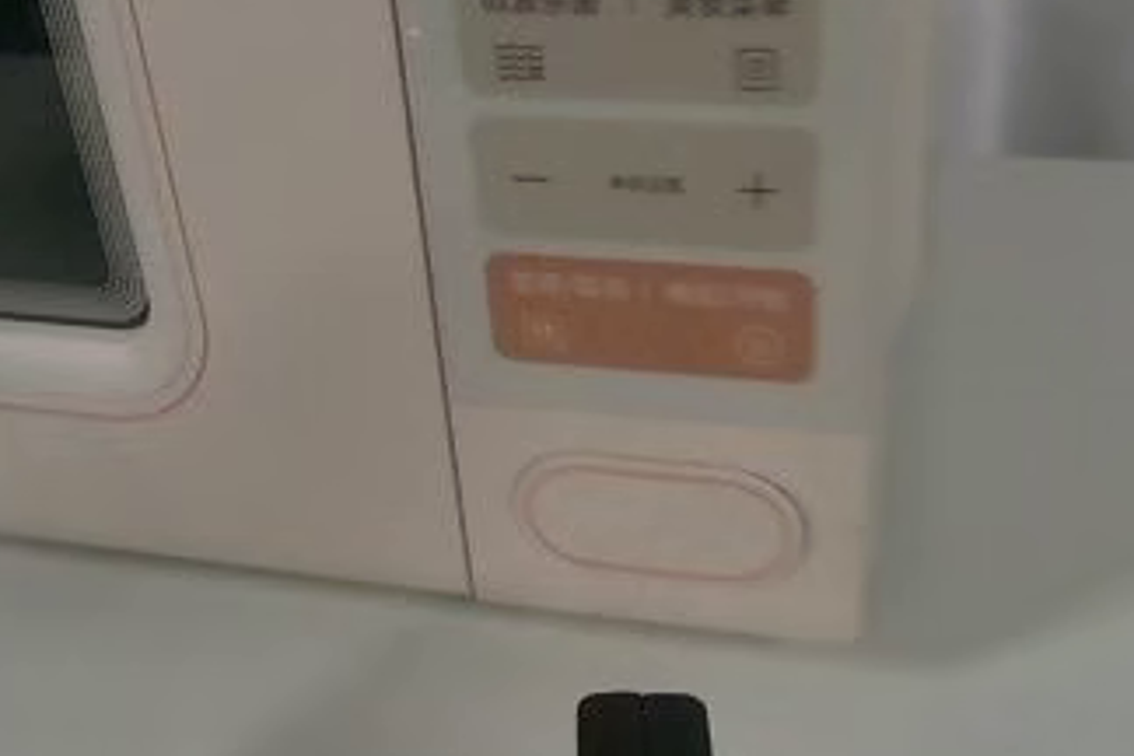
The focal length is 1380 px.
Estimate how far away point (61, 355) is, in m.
0.286
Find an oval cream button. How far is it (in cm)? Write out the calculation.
Pixel: (663, 512)
Opposite edges: (512, 505), (808, 534)
Span in the image = sqrt((808 - 512)^2 + (534 - 505)^2) = 297 px
Actual span: about 5.8 cm
Distance = focal length * actual span / span in the image = 1380 * 5.8 / 297 = 26.9 cm
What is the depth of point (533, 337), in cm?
25.1
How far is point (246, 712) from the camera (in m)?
0.285
